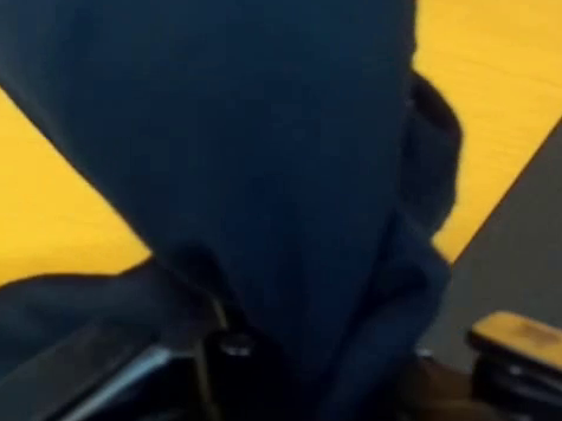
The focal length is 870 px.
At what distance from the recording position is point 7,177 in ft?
1.577

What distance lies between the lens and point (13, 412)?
0.106 meters

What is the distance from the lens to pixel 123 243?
0.530m

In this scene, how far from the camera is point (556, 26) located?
1.668 ft

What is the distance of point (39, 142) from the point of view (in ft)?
1.547

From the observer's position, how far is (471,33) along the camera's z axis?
49.8 centimetres

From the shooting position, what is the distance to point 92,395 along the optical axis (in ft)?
0.364
